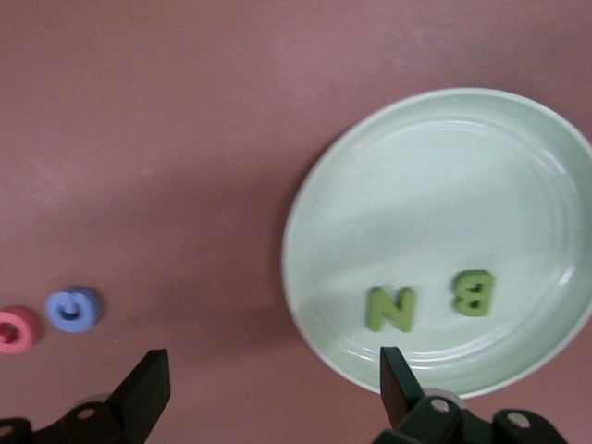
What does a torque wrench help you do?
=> It helps you tighten a bolt or nut to a set amount of torque.
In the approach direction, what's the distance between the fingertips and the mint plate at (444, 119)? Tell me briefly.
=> Roughly 5.8 cm.
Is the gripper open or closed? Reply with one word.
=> Open
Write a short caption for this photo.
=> Toy letters and a plate on a pink surface
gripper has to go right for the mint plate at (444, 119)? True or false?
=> True
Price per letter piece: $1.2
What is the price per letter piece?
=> $1.2
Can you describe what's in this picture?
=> A pale green plate holding two green letter shapes sits on a pinkish surface, with a blue and a red ring-like piece off to the left and dark gripper fingers along the bottom edge.
